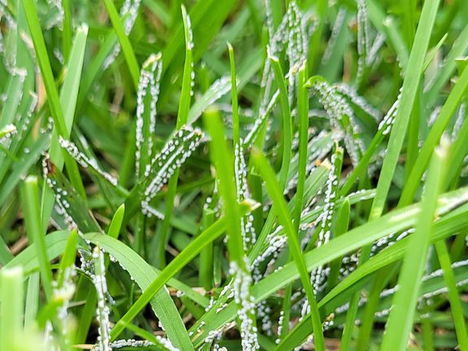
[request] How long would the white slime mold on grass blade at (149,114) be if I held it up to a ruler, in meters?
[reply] Approx. 0.021 meters.
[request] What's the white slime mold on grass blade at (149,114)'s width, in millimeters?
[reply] Approx. 3 millimeters.
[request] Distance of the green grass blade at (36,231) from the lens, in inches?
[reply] Approx. 5.4 inches.
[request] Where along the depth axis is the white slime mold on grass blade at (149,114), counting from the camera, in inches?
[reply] Approx. 6.9 inches.
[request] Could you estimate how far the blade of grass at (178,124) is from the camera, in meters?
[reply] Approx. 0.169 meters.
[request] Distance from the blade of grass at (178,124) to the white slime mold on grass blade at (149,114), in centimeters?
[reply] Approx. 0.9 centimeters.
